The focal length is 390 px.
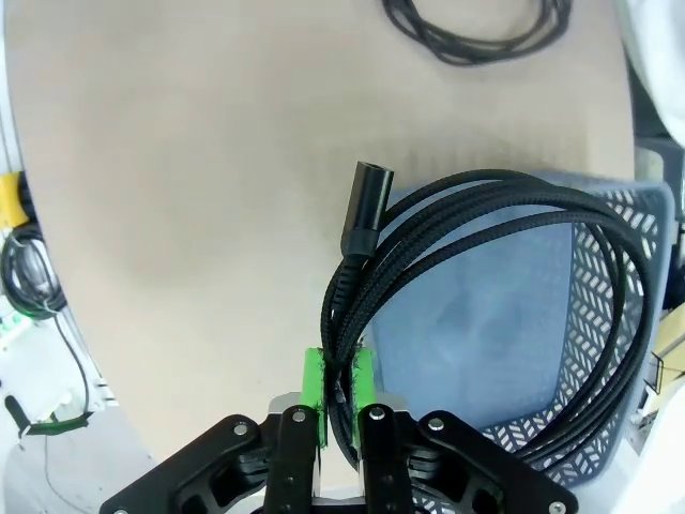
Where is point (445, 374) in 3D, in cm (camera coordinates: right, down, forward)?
(10.4, 10.9, 36.9)

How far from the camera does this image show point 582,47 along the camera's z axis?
0.263 m

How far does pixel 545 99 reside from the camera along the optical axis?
0.282 m

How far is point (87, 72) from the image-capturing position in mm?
255

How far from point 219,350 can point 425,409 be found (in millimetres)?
219

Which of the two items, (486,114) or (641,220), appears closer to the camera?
(641,220)

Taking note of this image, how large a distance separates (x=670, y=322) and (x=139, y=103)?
200.6cm

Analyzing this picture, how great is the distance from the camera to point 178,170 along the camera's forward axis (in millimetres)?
292

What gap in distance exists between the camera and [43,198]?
0.951 feet

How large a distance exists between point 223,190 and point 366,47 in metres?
0.161

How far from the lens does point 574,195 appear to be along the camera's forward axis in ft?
0.423

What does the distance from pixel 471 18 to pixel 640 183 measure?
185 mm

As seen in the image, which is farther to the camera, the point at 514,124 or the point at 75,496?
the point at 75,496

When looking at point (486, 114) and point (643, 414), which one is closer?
point (486, 114)

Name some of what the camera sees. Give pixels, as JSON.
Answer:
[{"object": "cable", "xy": [369, 214]}]

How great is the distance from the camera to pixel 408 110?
0.934 feet

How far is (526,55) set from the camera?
268mm

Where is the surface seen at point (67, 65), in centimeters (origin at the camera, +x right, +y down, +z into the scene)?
(-24.5, -17.8, 25.0)
